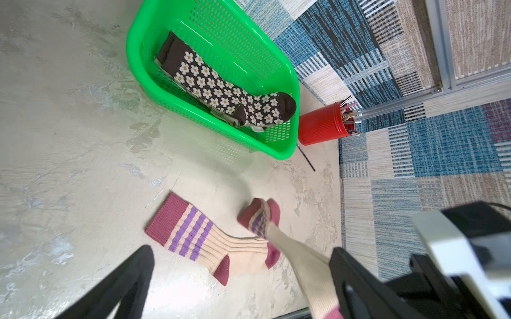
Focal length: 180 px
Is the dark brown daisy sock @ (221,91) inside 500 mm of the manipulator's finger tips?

yep

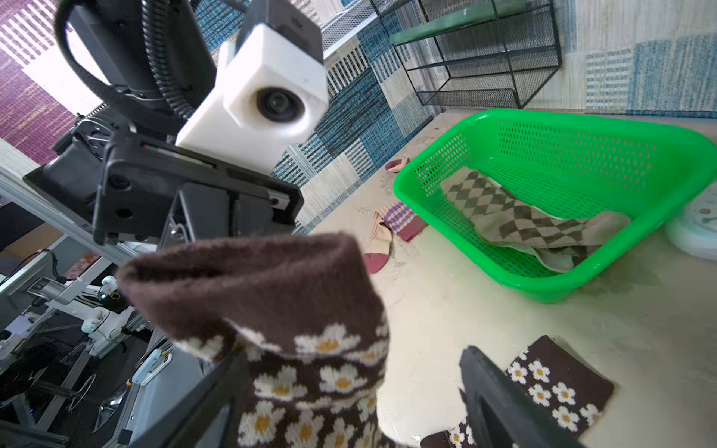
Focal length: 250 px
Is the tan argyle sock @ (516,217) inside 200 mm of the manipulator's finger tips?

nope

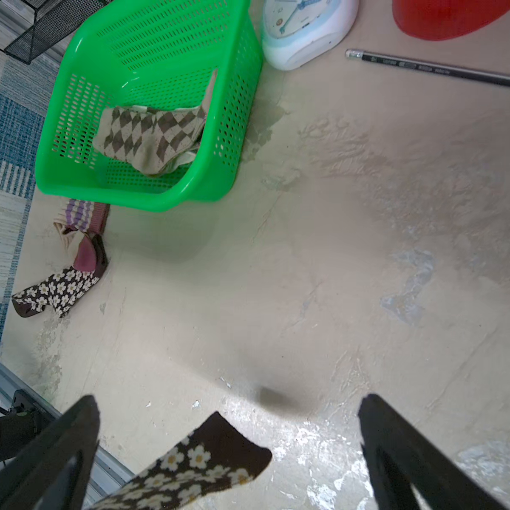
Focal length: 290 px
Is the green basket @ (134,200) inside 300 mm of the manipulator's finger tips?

yep

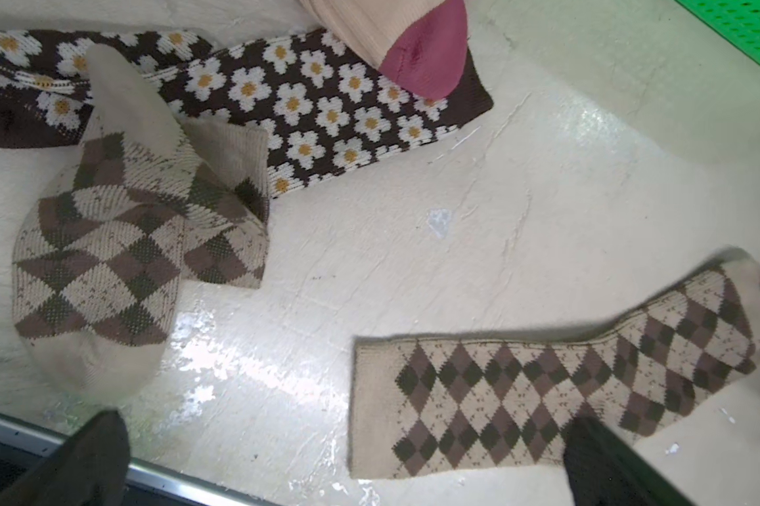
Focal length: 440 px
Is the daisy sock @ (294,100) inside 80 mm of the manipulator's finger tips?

nope

